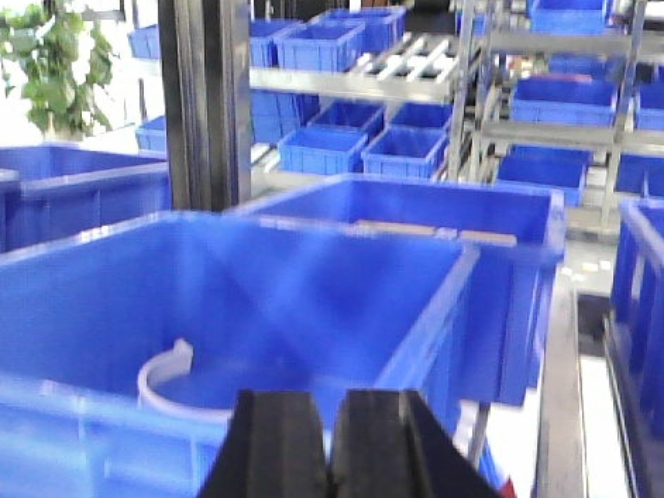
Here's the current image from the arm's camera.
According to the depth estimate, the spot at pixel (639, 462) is 63 centimetres from the camera.
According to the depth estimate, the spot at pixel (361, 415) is 11 centimetres from the camera.
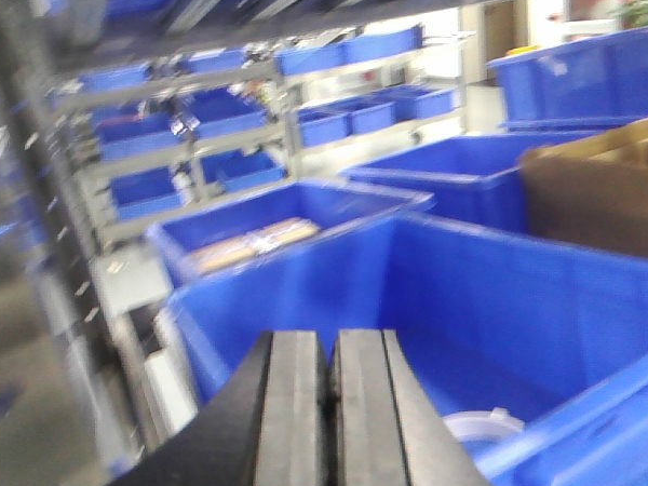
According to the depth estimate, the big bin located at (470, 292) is 61 centimetres from the camera.
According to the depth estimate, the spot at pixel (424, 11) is 108 centimetres from the camera.
